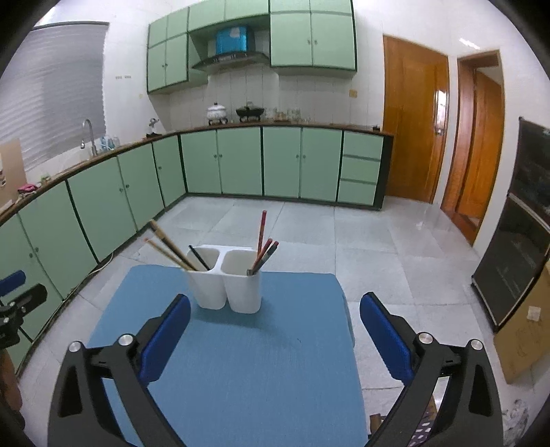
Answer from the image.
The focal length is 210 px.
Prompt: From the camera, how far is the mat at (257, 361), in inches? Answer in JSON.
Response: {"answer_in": 13.0}

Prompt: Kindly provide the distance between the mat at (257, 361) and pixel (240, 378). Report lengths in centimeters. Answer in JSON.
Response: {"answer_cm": 4.6}

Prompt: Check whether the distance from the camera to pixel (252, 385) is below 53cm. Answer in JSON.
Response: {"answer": true}

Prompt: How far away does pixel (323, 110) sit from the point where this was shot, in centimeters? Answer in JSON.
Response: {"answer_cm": 200.8}

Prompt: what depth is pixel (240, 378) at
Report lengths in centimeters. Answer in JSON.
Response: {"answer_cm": 29.9}

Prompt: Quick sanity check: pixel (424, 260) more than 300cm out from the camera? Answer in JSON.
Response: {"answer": false}

